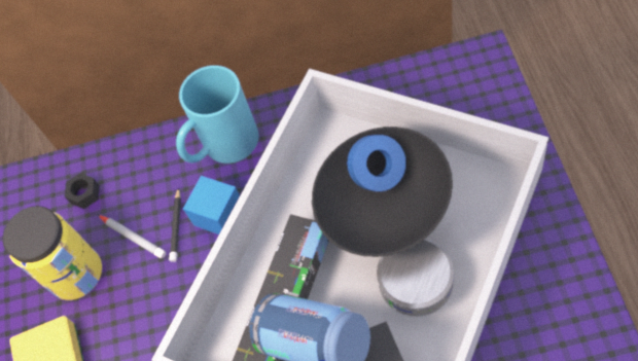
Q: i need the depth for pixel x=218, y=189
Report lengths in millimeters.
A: 961
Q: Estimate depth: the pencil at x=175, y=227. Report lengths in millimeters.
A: 990
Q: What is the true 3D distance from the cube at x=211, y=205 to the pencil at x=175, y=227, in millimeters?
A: 69
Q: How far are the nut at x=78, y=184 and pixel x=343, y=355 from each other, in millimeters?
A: 467
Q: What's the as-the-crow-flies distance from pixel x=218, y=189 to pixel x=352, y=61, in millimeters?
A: 596
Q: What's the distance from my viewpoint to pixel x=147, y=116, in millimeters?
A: 1485
